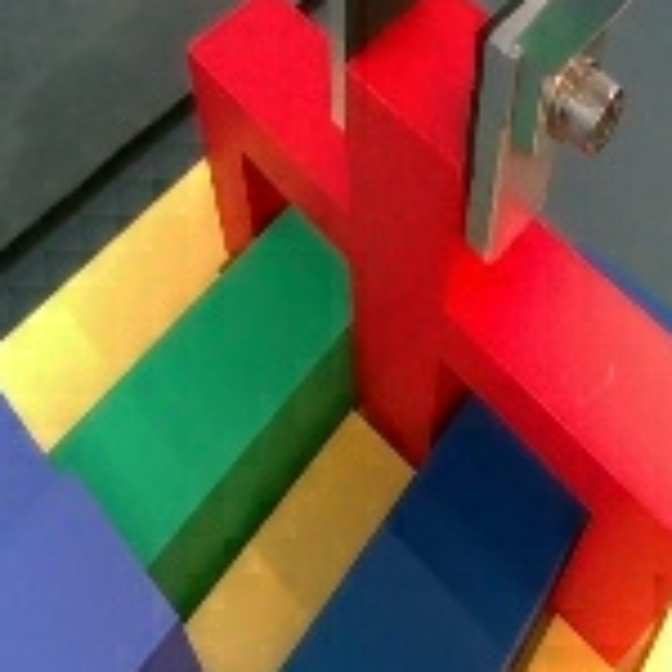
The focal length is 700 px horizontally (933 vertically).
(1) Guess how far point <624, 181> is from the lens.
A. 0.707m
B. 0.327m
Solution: B
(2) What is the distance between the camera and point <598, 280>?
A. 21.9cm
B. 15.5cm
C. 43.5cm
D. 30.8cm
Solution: B
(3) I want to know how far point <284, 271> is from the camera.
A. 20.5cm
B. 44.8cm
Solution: A
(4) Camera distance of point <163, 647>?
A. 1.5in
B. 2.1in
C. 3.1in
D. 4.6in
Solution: D
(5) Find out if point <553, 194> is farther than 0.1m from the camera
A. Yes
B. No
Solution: A
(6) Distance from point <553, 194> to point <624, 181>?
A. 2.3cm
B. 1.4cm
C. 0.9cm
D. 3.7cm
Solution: D
